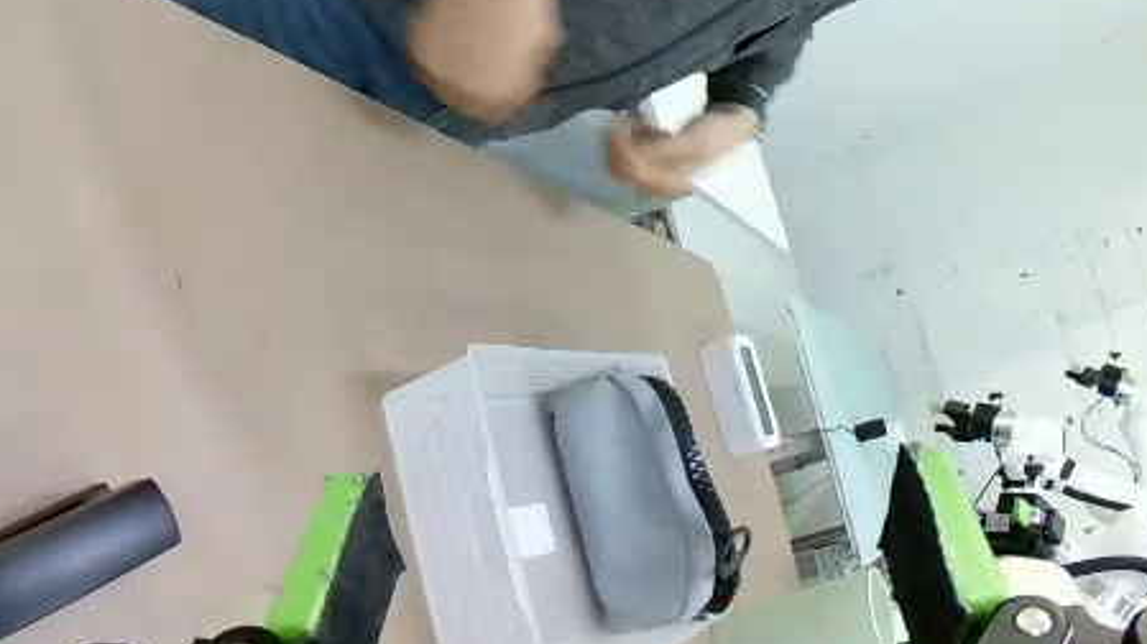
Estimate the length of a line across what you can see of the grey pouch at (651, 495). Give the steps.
True span ≈ 10.1 cm
Opposite edges: (575, 517), (708, 480)
Span in pixels = √((708 - 575)² + (517 - 480)²) = 138 px
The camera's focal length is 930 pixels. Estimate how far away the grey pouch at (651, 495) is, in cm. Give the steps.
Depth = focal length × true span / span in pixels = 930 × 10.1 / 138 = 68.1 cm
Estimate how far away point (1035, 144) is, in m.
3.428
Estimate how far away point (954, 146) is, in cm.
359.0
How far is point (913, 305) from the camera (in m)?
3.480
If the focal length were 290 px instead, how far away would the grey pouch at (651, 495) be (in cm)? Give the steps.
Depth = focal length × true span / span in pixels = 290 × 10.1 / 138 = 21.2 cm
